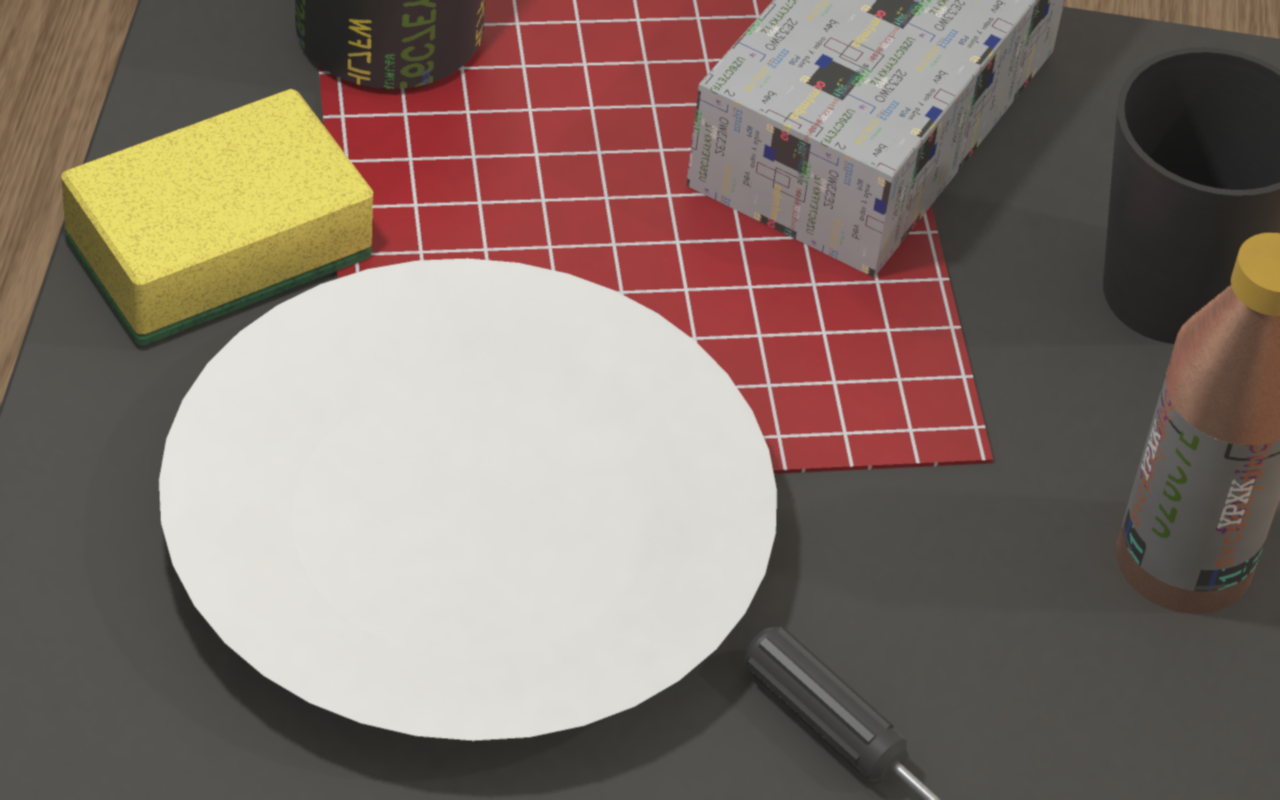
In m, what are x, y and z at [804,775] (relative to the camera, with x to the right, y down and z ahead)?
(0.063, 0.144, 1.341)

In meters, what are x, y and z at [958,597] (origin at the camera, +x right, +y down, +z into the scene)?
(0.128, 0.079, 1.403)

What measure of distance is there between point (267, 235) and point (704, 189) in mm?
203

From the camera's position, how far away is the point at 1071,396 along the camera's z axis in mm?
1478

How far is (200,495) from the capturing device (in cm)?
138.1

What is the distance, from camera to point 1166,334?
4.911 feet

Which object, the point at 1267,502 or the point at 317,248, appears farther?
the point at 317,248

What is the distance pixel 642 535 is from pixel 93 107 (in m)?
1.101

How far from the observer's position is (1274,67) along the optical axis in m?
1.464

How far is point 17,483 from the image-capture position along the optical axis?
55.29 inches

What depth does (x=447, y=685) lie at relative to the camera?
134.1cm

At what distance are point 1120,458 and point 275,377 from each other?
1.156ft

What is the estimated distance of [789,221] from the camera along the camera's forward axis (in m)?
1.515

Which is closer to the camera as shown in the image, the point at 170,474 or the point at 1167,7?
the point at 170,474

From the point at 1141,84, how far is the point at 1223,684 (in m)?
0.257

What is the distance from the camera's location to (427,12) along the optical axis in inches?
59.99

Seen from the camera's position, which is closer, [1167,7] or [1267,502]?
[1267,502]
